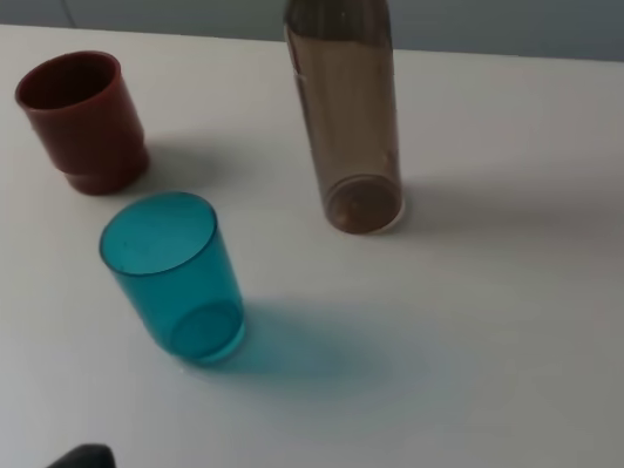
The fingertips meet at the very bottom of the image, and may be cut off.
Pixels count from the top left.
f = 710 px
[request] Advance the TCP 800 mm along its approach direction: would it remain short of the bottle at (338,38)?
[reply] no
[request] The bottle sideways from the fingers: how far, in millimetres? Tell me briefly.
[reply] 11 mm left.
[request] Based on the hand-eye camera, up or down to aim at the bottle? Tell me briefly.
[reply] Go up to aim at the bottle.
